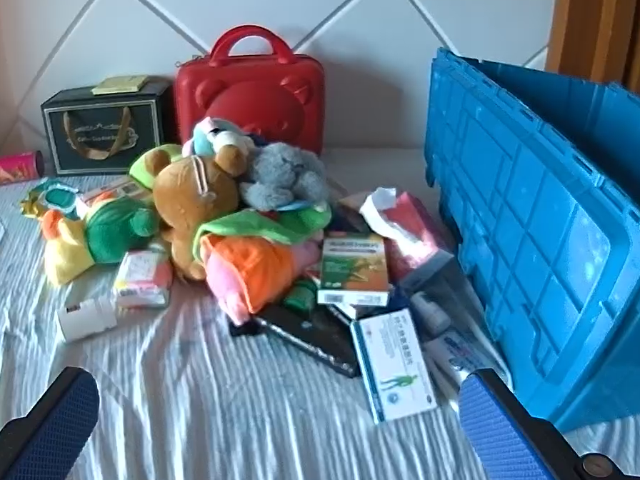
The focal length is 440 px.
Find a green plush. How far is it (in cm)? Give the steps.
Pixel: (118, 227)
Endpoints: (102, 203), (132, 248)
Size in the image = √((132 − 102)² + (248 − 203)²) = 54 px
True size ≈ 7.9 cm
Depth = focal length × true size / size in the image = 440 × 7.9 / 54 = 64.4 cm
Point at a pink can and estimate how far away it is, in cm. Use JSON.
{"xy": [0, 170], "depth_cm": 87.0}
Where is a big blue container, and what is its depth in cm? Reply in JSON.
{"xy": [595, 227], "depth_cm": 26.9}
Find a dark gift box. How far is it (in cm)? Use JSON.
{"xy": [107, 127], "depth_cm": 85.7}
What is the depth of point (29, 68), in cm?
87.5
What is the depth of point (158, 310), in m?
0.591
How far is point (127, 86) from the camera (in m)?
0.855
